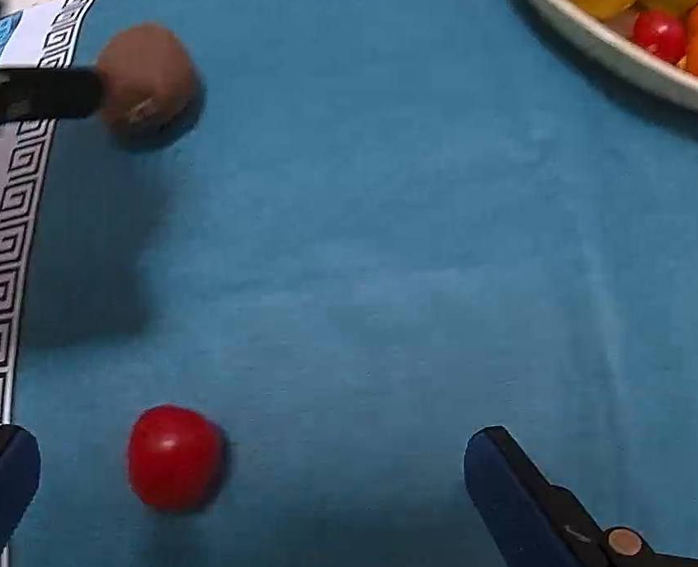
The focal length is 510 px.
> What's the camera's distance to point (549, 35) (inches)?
9.1in.
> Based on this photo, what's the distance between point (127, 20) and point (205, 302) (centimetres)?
19.9cm.
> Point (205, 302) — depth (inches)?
7.3in.
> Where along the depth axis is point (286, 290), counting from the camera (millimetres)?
185mm.
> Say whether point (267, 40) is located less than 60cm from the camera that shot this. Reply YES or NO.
YES.
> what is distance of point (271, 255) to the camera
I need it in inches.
7.5in.
